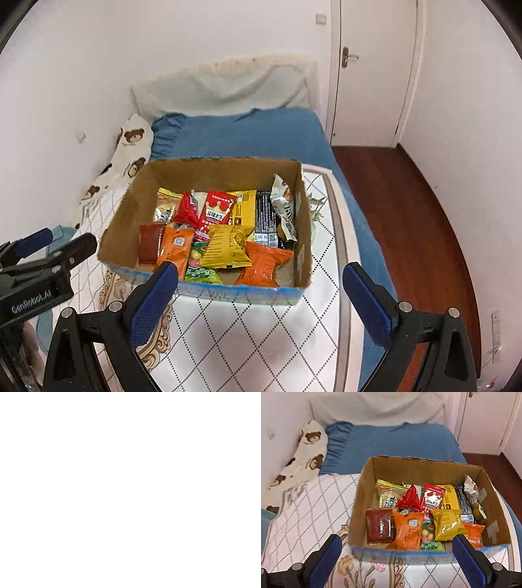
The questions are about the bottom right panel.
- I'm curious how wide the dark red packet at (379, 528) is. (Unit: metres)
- That'd be about 0.067 metres.
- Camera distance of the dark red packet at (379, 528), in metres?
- About 0.345 metres.
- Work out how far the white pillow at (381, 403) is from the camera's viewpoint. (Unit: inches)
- The white pillow at (381, 403) sits about 52.6 inches away.
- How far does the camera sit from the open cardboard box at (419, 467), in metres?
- 0.409 metres or so.
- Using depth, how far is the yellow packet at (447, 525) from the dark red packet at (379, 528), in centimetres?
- About 15.7 centimetres, straight-line.
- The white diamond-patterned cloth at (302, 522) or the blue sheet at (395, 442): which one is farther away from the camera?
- Farther: the blue sheet
